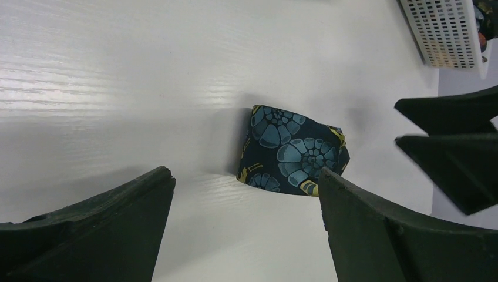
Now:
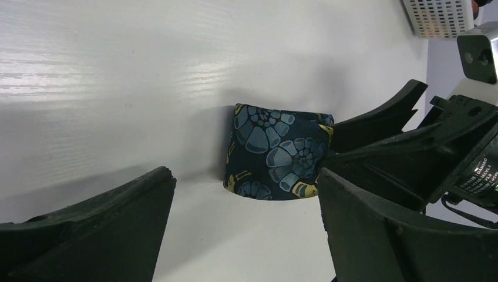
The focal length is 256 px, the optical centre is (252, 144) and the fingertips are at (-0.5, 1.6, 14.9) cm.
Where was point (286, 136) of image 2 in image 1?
[297, 135]
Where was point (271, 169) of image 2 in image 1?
[280, 163]
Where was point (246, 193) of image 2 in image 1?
[257, 184]
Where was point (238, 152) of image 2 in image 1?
[252, 147]
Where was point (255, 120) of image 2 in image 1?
[270, 118]
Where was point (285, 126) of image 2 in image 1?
[296, 125]
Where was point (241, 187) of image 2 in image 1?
[252, 178]
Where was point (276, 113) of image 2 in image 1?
[289, 113]
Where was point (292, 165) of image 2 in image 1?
[301, 162]
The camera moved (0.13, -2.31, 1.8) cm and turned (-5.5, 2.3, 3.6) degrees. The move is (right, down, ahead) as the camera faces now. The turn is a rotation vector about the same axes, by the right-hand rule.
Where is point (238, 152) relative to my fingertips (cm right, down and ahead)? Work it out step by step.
Same point in image 1: (252, 147)
Lens distortion: small
Corrected for the turn = (252, 147) rotated by (5.5, -2.3, -3.6) degrees = (241, 123)
Disparity in y = 123 - 152 = -29 px
Pixels from centre = 123 - 144 = -21 px
Depth = (focal length * move down - pixels from centre * move ahead) / disparity = (256 * (-2.31) - (-21) * 1.8) / (-29) = (-591.36 - (-37.8)) / (-29) = -553.56 / (-29) = 19.1 cm
Right of the camera = (x - centre x) * depth / focal length = (238 - 252) * 19.1 / 256 = -1.0 cm
Down from the camera = (y - centre y) * depth / focal length = (152 - 144) * 19.1 / 256 = 0.6 cm
Offset = (right, down, depth) - fingertips = (-1.0, 0.6, 19.1) - (-0.5, 1.6, 14.9) = (-0.5, -1.0, 4.2) cm
If I closed now, would that point be between the fingertips? no
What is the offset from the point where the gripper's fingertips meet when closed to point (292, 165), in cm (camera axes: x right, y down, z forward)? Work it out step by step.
Same point in image 1: (301, 162)
Lens distortion: small
Corrected for the turn = (301, 162) rotated by (5.5, -2.3, -3.6) degrees = (291, 135)
Disparity in y = 135 - 165 = -30 px
Pixels from centre = 135 - 144 = -9 px
Depth = (focal length * move down - pixels from centre * move ahead) / disparity = (256 * (-2.31) - (-9) * 1.8) / (-30) = (-591.36 - (-16.2)) / (-30) = -575.16 / (-30) = 19.2 cm
Right of the camera = (x - centre x) * depth / focal length = (292 - 252) * 19.2 / 256 = 3.0 cm
Down from the camera = (y - centre y) * depth / focal length = (165 - 144) * 19.2 / 256 = 1.6 cm
Offset = (right, down, depth) - fingertips = (3.0, 1.6, 19.2) - (-0.5, 1.6, 14.9) = (3.5, 0.0, 4.3) cm
If I closed now, would that point be between the fingertips? no
